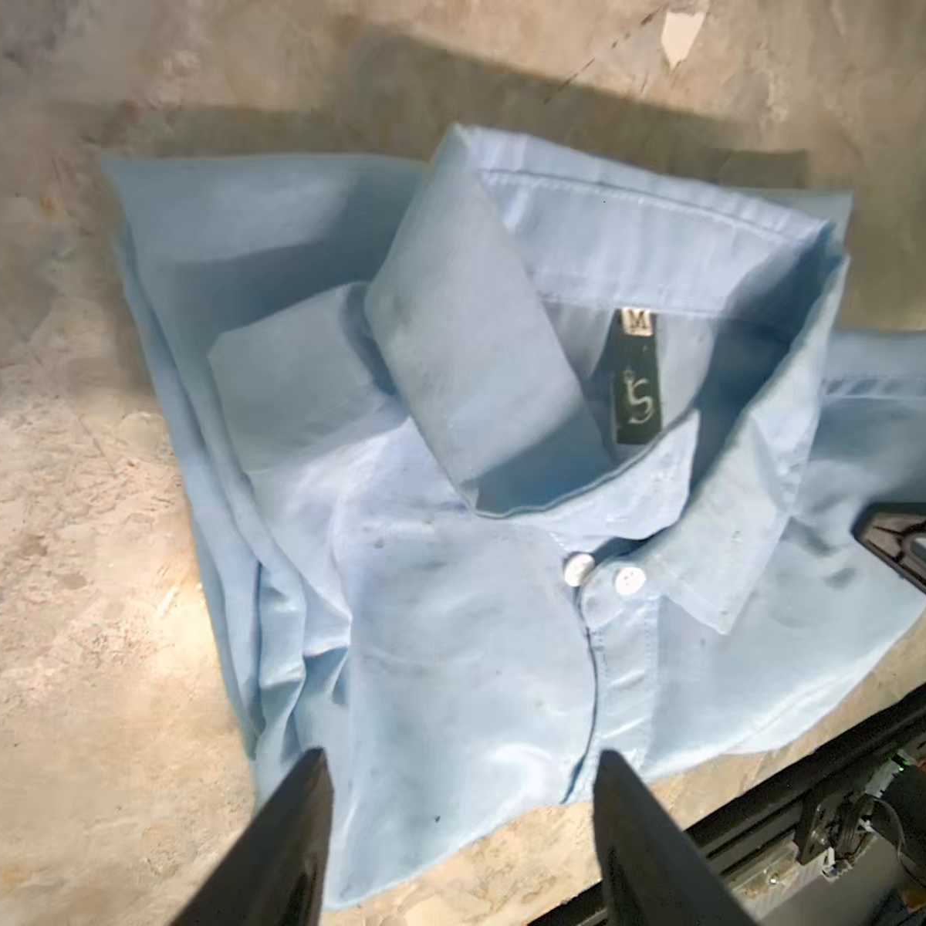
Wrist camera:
Is the separation between the shirt at (493, 562) and the tool tip below 14 cm?
Answer: Yes
